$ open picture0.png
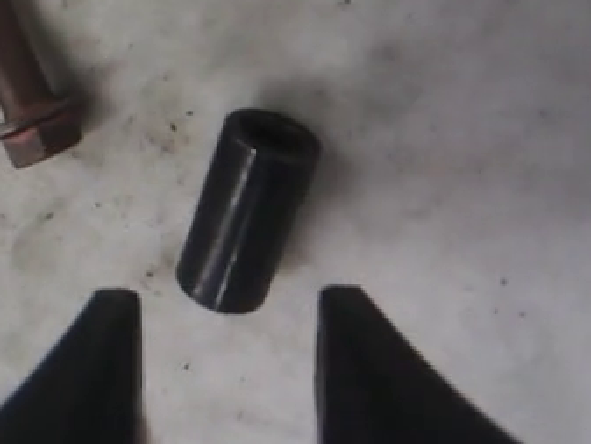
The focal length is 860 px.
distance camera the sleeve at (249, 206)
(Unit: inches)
5.9 in

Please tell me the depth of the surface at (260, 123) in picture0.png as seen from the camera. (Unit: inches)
5.9 in

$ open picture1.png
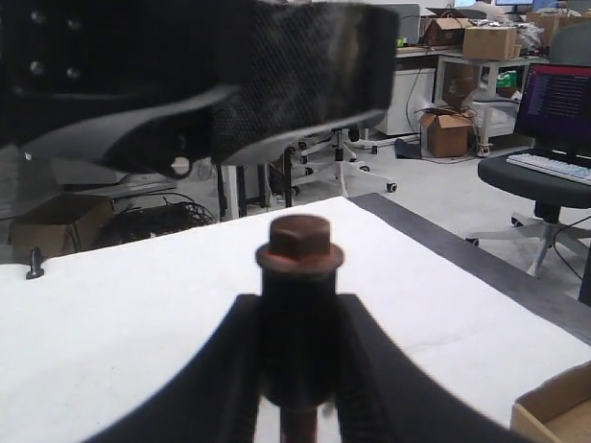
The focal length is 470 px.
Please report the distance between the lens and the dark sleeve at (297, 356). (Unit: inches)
4.2 in

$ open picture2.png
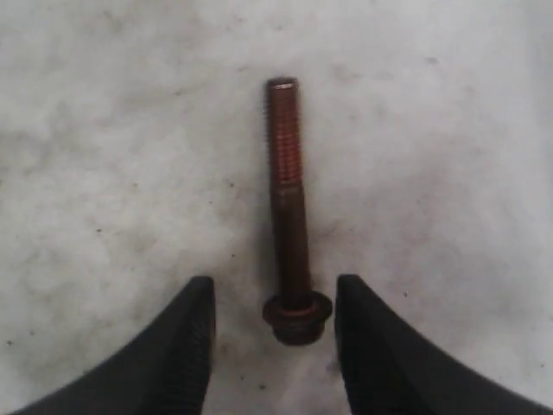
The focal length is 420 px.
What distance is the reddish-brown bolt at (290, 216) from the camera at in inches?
4.7 in

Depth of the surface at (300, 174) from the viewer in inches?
4.7 in

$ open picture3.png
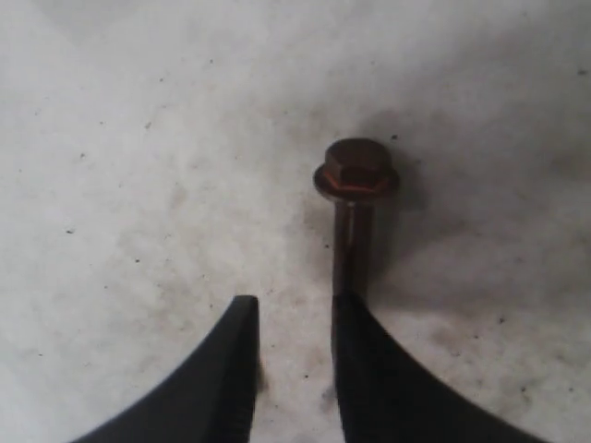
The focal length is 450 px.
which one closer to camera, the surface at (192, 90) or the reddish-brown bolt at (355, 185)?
the reddish-brown bolt at (355, 185)

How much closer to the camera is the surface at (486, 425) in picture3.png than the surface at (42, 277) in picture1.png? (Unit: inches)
23.9 in

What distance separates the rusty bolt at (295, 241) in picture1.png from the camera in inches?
4.1 in

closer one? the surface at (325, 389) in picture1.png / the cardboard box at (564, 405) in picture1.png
the surface at (325, 389) in picture1.png

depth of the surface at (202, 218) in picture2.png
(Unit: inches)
4.8 in

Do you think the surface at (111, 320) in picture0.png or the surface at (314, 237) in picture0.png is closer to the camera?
the surface at (111, 320) in picture0.png

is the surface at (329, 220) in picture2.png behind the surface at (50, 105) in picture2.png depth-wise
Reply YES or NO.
YES

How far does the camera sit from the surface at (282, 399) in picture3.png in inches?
7.0 in

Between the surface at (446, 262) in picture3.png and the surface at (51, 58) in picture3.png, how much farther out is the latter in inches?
1.2 in

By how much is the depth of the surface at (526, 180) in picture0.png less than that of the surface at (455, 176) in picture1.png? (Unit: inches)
117.0 in

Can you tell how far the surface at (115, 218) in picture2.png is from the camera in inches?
4.6 in

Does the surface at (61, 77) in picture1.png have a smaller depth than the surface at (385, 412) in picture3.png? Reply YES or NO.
NO

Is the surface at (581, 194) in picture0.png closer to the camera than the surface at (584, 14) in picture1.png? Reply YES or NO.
YES

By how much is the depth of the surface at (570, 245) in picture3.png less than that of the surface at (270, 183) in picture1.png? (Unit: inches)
108.4 in

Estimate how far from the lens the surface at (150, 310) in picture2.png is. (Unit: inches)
5.0 in

